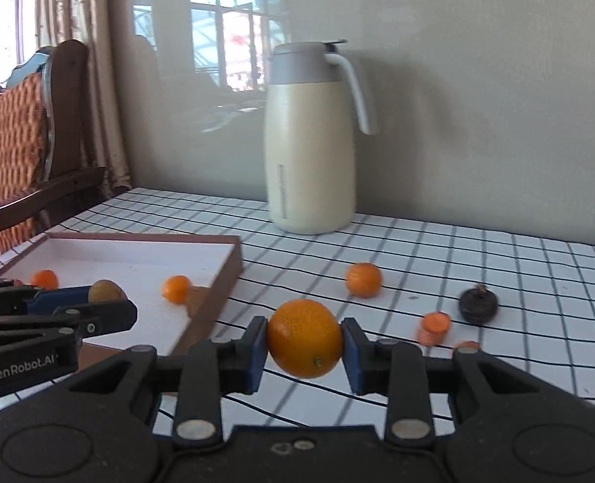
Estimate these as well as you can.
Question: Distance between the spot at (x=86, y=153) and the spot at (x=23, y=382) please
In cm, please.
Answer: 88.4

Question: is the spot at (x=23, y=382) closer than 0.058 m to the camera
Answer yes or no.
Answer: No.

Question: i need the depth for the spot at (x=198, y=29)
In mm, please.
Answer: 629

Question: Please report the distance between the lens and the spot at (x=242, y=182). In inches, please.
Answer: 28.6

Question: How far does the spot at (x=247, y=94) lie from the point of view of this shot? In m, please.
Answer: 0.643

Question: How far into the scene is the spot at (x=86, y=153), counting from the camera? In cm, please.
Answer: 81.2

